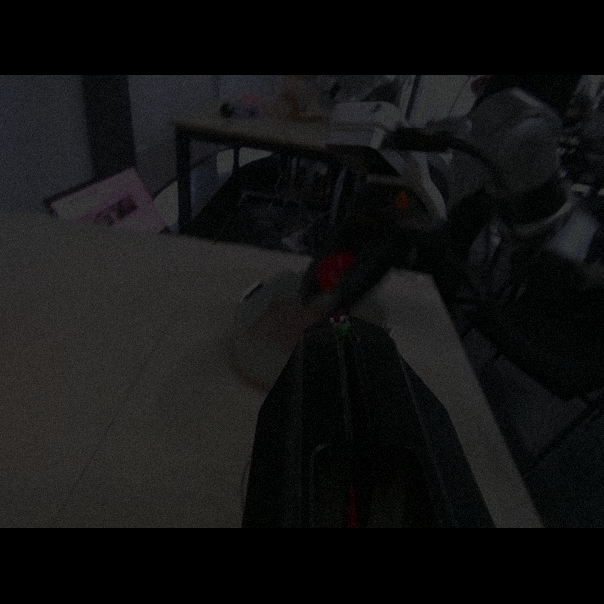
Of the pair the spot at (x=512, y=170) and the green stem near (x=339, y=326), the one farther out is the spot at (x=512, y=170).
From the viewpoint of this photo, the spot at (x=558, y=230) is 31.3 cm away.
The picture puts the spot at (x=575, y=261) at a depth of 31.1 cm.
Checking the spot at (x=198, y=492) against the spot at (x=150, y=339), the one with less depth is the spot at (x=198, y=492).
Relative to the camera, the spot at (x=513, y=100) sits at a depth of 27.7 cm.
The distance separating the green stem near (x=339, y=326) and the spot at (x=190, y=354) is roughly 36.7 cm.
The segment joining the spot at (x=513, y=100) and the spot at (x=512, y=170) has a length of 5.1 cm.
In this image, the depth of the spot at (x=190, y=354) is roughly 42.2 cm.
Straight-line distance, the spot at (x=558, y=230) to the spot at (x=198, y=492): 36.9 cm.
